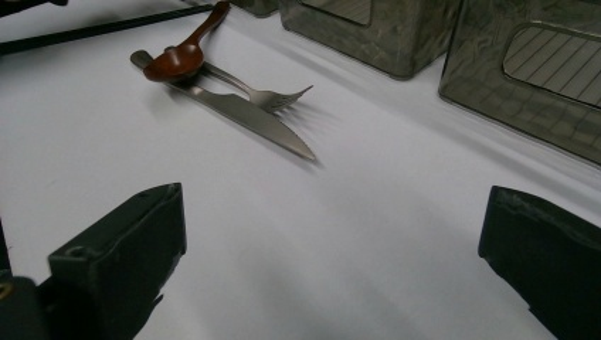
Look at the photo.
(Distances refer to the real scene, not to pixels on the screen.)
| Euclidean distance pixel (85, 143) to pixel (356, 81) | 20.7 cm |
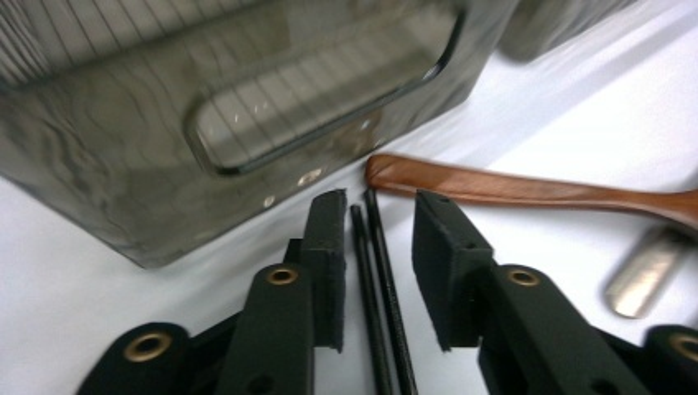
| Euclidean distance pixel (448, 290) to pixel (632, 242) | 10.5 cm |
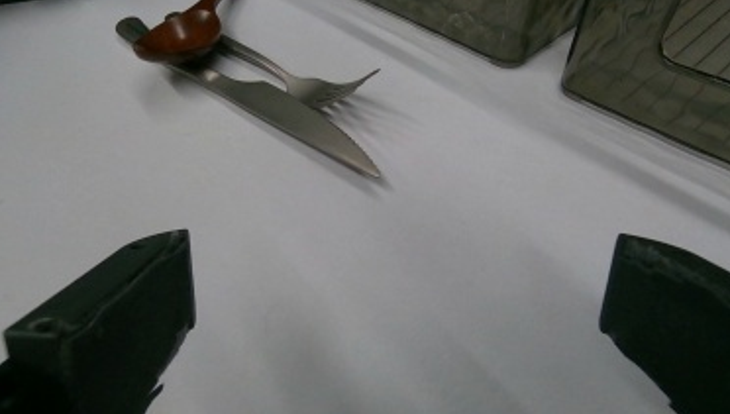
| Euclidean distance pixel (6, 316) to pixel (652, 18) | 26.8 cm |
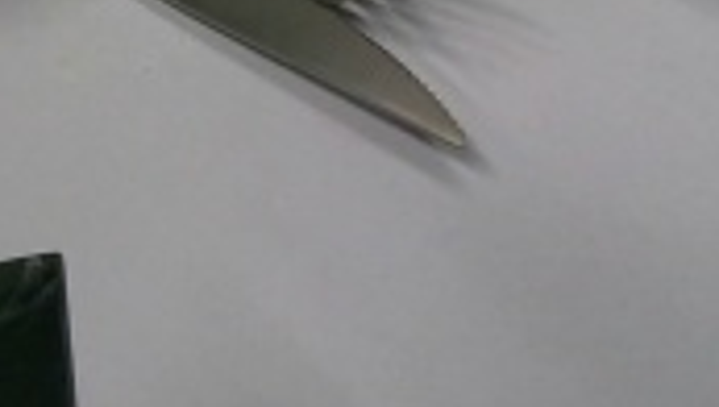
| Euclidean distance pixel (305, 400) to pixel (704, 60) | 10.6 cm |
